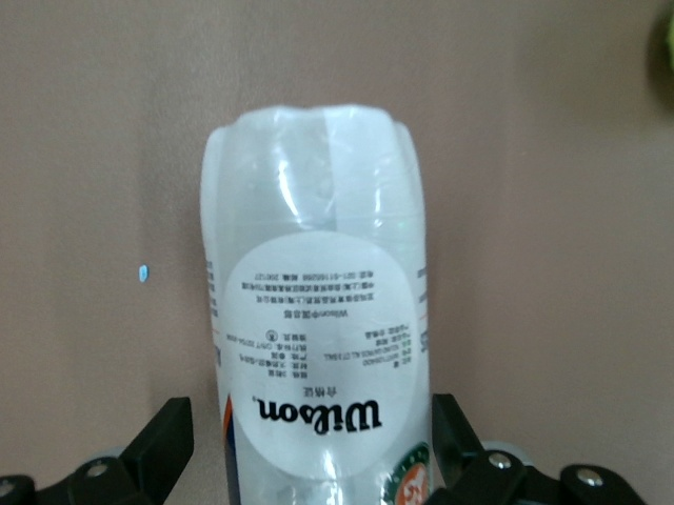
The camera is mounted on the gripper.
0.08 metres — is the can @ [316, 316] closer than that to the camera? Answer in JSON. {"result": false}
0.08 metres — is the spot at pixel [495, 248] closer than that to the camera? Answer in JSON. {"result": false}
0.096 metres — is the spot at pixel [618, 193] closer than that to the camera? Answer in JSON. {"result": false}
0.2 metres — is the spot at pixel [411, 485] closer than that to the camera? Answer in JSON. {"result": true}
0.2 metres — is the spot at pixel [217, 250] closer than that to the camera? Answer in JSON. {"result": true}
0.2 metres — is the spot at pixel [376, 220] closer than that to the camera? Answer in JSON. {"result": true}
